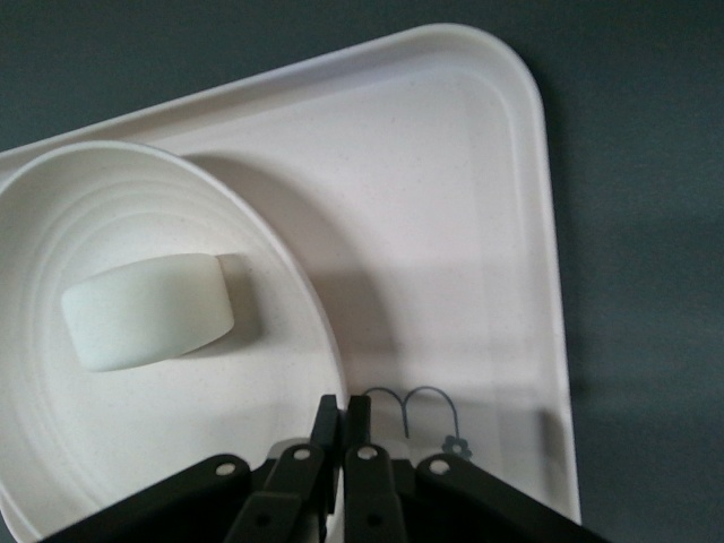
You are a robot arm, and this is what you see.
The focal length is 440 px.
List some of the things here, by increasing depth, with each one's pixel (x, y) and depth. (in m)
- white block: [161, 308]; 0.150 m
- white tray: [406, 174]; 0.155 m
- white bowl: [77, 442]; 0.211 m

